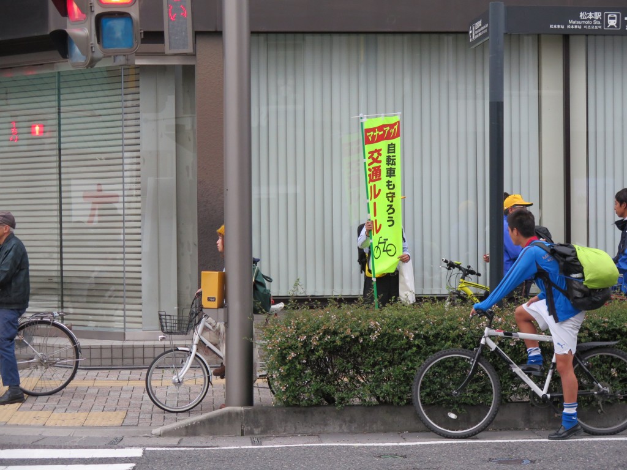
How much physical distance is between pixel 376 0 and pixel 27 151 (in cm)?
529

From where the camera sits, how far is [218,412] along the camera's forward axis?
22.4 ft

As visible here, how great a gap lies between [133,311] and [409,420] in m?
5.32

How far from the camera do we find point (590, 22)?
406 inches

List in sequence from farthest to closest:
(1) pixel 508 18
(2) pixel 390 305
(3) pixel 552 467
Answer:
1. (1) pixel 508 18
2. (2) pixel 390 305
3. (3) pixel 552 467

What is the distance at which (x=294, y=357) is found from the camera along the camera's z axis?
21.9 ft

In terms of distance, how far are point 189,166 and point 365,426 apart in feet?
17.7

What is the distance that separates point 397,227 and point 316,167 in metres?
2.19

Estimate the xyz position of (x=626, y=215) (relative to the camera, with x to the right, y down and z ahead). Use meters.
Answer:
(3.18, -0.20, 8.20)

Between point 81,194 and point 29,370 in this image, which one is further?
point 81,194

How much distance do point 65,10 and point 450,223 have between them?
19.7 ft

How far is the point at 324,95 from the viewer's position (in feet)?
35.7

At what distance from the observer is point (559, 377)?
659 cm

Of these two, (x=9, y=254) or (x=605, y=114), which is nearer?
(x=9, y=254)

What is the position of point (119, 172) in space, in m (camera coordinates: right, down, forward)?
(-2.62, -0.84, 10.92)

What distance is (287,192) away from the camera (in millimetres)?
10859

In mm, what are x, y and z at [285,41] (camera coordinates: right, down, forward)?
(-371, -2579, 10766)

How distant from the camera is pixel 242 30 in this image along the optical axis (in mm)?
6934

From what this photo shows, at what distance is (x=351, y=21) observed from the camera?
10.5 m

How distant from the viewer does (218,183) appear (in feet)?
34.4

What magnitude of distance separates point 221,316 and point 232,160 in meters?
1.39

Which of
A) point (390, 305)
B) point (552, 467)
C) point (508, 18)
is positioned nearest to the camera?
point (552, 467)

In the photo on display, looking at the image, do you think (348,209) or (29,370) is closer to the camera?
(29,370)
